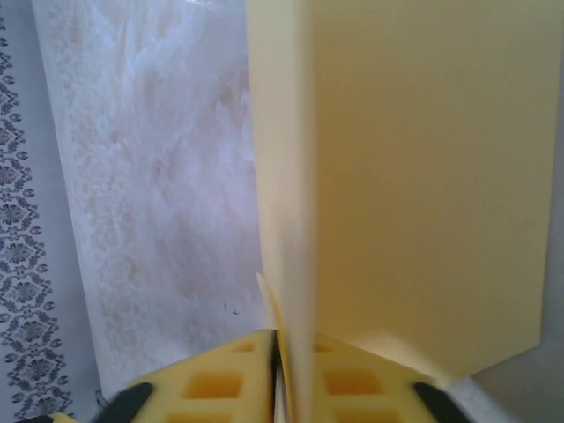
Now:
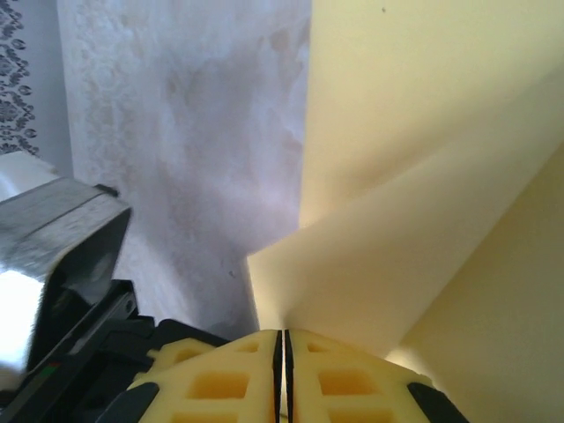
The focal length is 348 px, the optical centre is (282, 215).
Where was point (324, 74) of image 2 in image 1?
[263, 104]
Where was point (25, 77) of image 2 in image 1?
[35, 218]
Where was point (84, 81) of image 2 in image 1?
[86, 204]
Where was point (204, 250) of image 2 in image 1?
[208, 304]
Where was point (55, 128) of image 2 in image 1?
[65, 257]
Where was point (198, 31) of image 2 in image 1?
[169, 118]
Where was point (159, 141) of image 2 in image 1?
[154, 223]
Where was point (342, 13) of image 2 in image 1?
[263, 58]
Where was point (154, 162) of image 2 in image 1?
[153, 244]
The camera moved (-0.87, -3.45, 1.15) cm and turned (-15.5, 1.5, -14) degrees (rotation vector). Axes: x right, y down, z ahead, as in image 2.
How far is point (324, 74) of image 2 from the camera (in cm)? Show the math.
Match in image 1: (263, 104)
Lens distortion: small
Corrected for the turn = (263, 104) rotated by (15.5, -1.5, 14) degrees = (294, -15)
Shift in y = -15 - 74 = -89 px
Pixels from centre = -15 - 215 = -230 px
Depth = (focal length × move down - pixels from centre × move ahead) / shift = (348 × (-3.45) - (-230) × 1.15) / (-89) = (-1200.6 - (-264.5)) / (-89) = -936.1 / (-89) = 10.5 cm
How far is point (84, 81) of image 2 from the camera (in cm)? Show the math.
Match in image 1: (86, 204)
Lens distortion: small
Corrected for the turn = (86, 204) rotated by (15.5, -1.5, 14) degrees = (81, 53)
Shift in y = 53 - 81 = -28 px
Pixels from centre = 53 - 215 = -162 px
Depth = (focal length × move down - pixels from centre × move ahead) / shift = (348 × (-3.45) - (-162) × 1.15) / (-28) = (-1200.6 - (-186.3)) / (-28) = -1014.3 / (-28) = 36.2 cm
